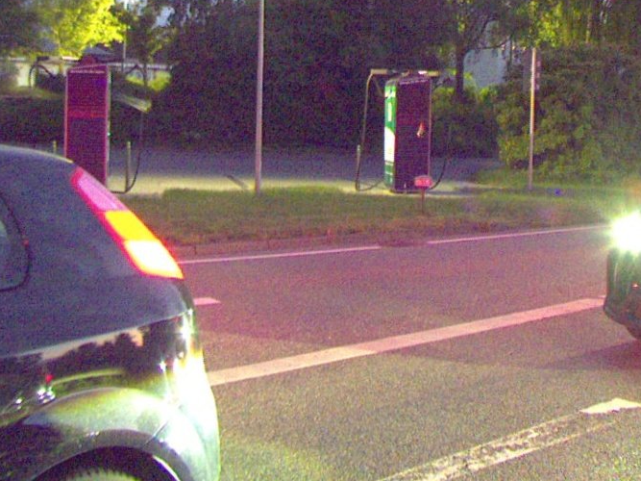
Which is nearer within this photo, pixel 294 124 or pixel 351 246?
pixel 351 246

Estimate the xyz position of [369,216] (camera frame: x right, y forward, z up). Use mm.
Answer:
(725, 14273, 345)

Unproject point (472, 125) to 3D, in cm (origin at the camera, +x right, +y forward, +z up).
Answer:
(668, 4194, 487)

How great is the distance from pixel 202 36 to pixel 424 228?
23177 mm

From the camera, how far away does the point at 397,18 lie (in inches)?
1589

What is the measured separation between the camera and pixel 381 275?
31.9 ft

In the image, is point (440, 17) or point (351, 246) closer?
point (351, 246)

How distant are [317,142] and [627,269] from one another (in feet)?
97.3

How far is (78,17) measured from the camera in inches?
2737

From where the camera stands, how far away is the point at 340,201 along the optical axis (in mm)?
16337

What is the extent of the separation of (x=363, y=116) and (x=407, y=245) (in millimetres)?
25330

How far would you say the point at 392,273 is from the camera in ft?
32.4

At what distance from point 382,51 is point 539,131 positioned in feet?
41.1

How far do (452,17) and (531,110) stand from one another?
12.6 meters

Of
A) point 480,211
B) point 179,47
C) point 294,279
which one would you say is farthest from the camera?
point 179,47

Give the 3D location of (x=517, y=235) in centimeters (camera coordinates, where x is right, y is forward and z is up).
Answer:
(273, 1347, 9)

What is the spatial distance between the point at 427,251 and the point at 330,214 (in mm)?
3008

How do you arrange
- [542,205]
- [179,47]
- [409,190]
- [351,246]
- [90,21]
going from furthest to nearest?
[90,21] → [179,47] → [409,190] → [542,205] → [351,246]

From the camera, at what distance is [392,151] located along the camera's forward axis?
18.9 metres

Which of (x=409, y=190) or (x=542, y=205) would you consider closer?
(x=542, y=205)

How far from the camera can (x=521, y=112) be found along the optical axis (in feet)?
76.9

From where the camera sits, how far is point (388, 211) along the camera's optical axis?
614 inches

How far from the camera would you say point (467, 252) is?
37.7 feet
